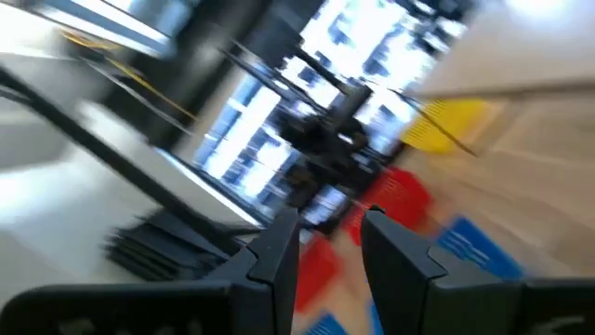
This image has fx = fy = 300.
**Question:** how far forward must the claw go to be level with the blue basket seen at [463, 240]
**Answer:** It's 180mm.

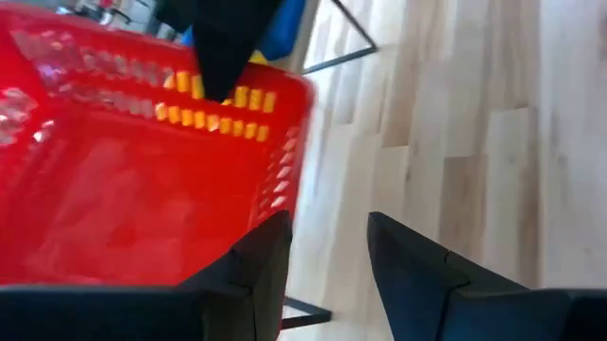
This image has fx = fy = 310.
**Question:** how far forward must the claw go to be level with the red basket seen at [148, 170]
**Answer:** It's 105mm.

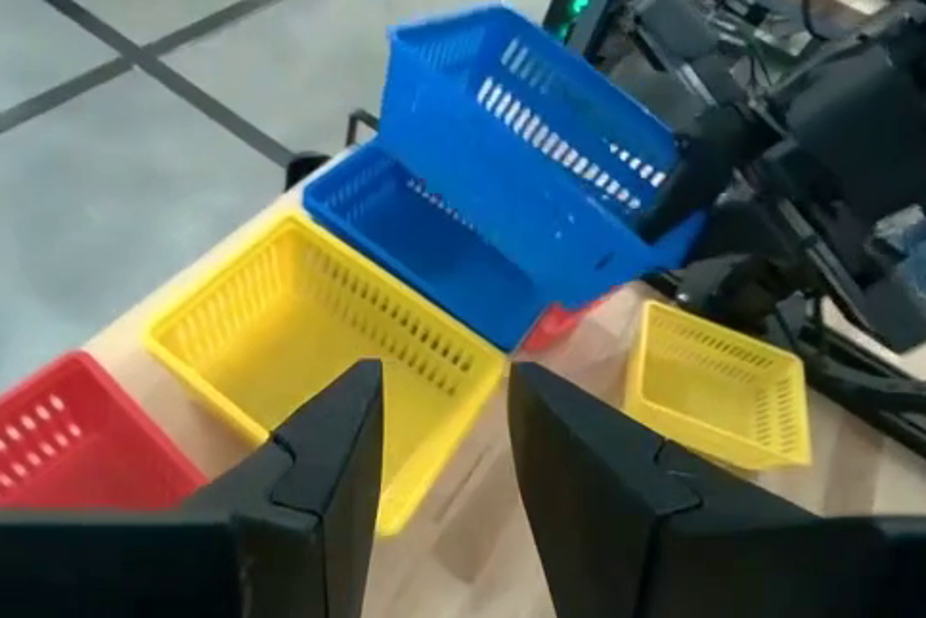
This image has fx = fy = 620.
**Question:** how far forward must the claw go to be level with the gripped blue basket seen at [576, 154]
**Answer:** It's 304mm.

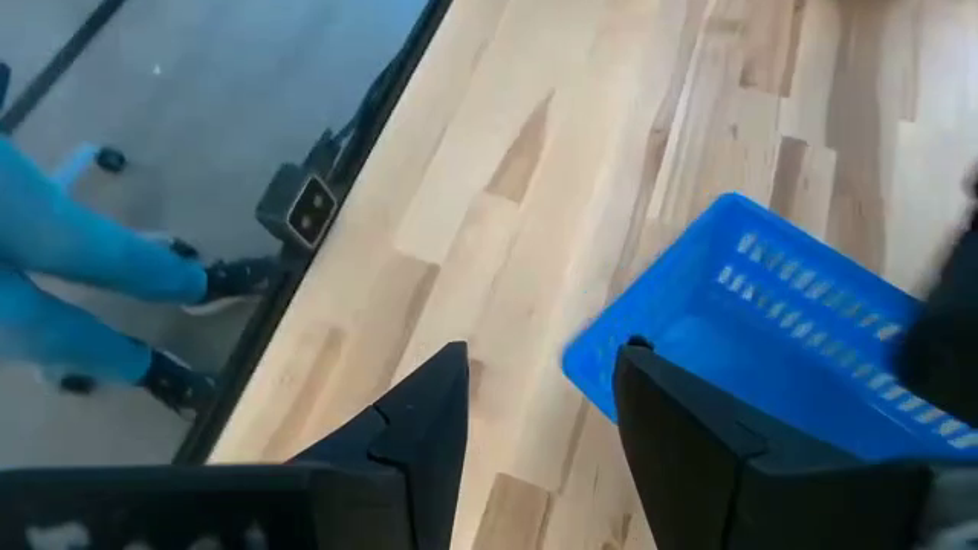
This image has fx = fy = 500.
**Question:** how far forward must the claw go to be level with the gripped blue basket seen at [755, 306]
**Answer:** It's 208mm.

